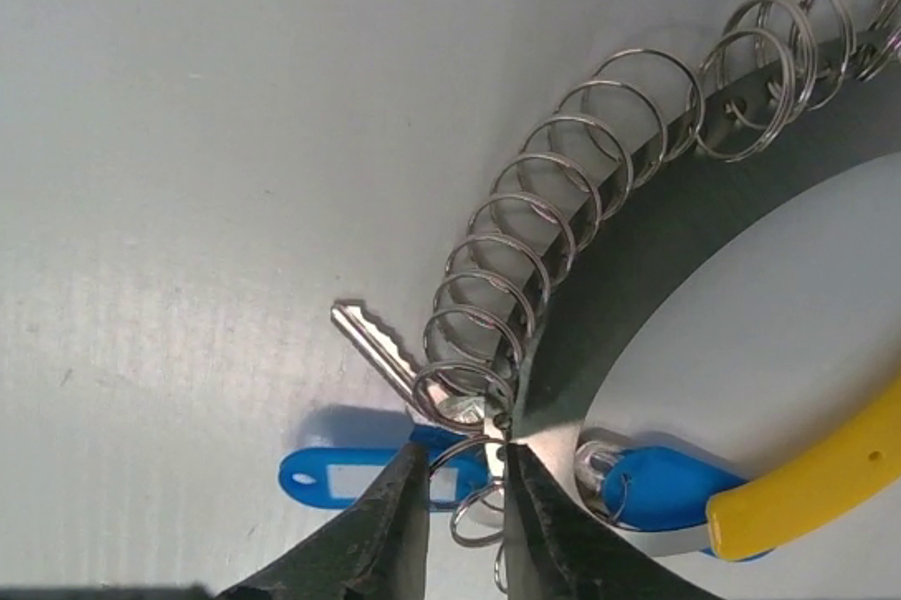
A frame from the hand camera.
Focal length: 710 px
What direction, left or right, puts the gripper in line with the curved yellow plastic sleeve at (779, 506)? right
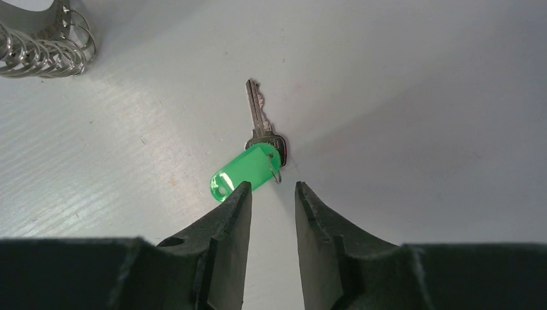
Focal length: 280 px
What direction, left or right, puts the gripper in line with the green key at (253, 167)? left
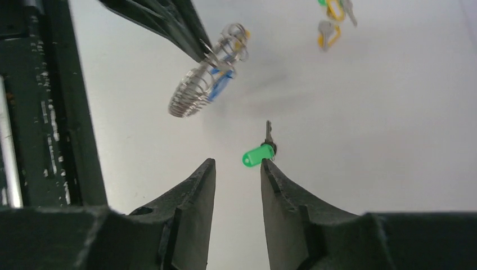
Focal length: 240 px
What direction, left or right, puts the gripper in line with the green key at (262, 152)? right
